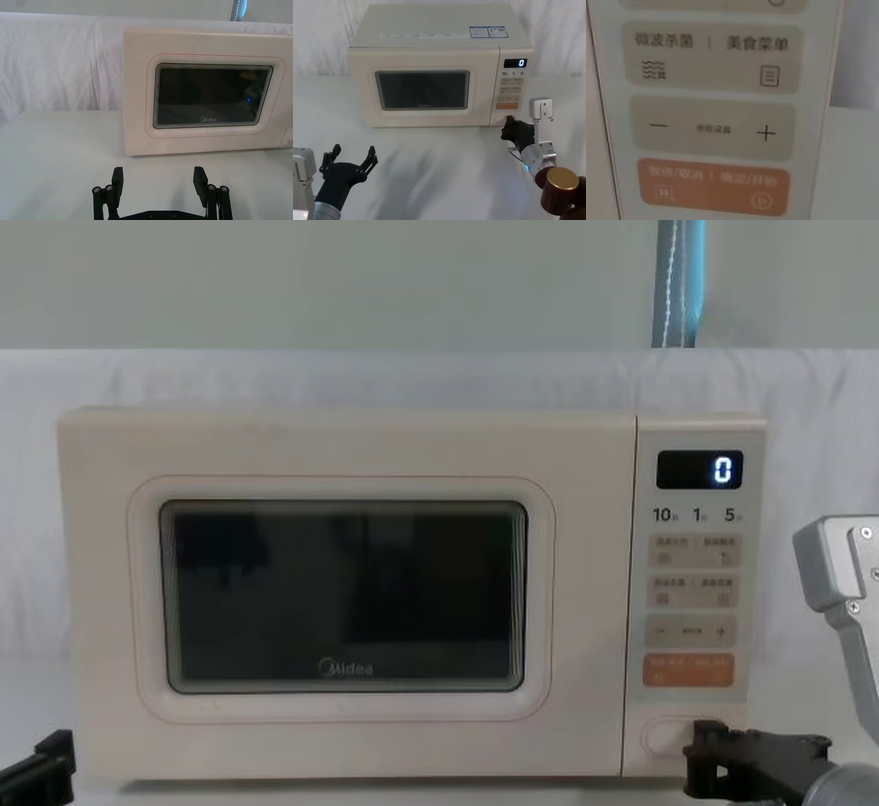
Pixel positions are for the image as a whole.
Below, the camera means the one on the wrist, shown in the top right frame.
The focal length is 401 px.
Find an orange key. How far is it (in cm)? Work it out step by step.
Position in the image: (711, 185)
Opposite edges: (639, 180), (788, 193)
Size in pixels = √((788 − 639)² + (193 − 180)²) = 150 px
Real size ≈ 5.8 cm
Depth = focal length × real size ÷ size in pixels = 401 × 5.8 ÷ 150 = 15.5 cm
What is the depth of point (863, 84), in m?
0.485
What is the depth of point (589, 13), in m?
0.130
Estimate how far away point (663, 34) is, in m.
0.128
